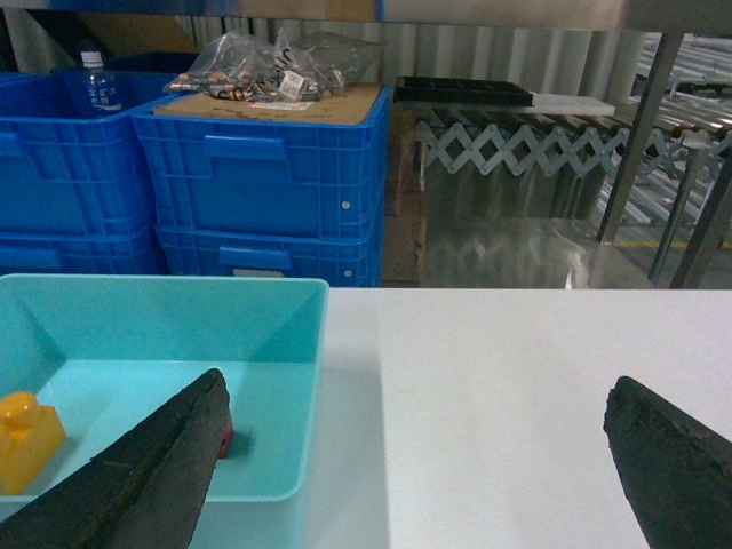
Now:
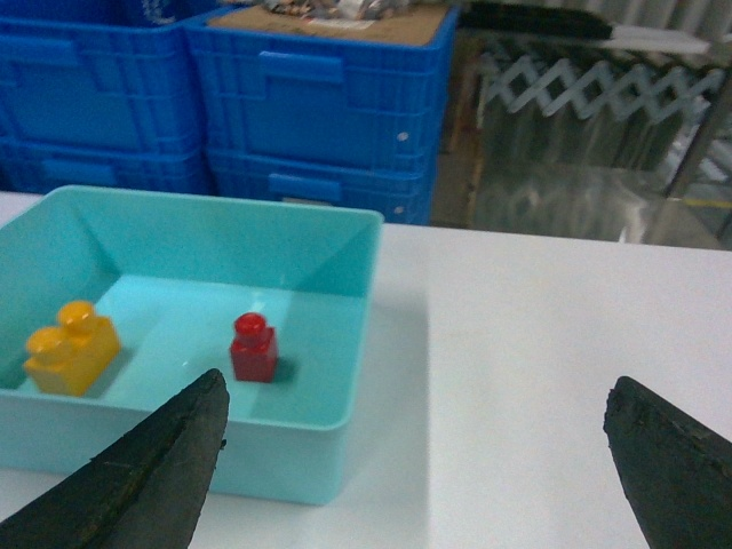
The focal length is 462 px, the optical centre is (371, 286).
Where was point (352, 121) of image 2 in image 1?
[297, 194]
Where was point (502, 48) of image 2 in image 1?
[436, 117]
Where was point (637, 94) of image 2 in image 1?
[561, 152]
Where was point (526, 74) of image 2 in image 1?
[460, 139]
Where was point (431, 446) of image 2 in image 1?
[391, 507]
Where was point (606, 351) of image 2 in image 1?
[552, 394]
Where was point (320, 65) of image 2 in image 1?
[263, 145]
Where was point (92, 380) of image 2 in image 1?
[32, 475]
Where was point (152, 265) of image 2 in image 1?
[100, 348]
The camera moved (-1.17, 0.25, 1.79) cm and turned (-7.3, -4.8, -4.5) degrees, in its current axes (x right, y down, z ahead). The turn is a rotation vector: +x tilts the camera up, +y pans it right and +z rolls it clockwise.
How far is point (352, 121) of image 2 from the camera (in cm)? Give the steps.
Same point in image 1: (297, 194)
Lens distortion: small
With the camera's turn undone = (297, 194) rotated by (7.3, 4.8, 4.5) degrees = (344, 128)
Shift in x = 344 - 352 = -8 px, too small to triangulate
Depth by eye: about 59.7 cm
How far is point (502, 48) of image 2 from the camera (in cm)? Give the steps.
Same point in image 1: (436, 117)
Lens distortion: small
With the camera's turn undone = (436, 117) rotated by (7.3, 4.8, 4.5) degrees = (498, 51)
Shift in x = 498 - 502 = -4 px, too small to triangulate
Depth by eye: about 141.3 cm
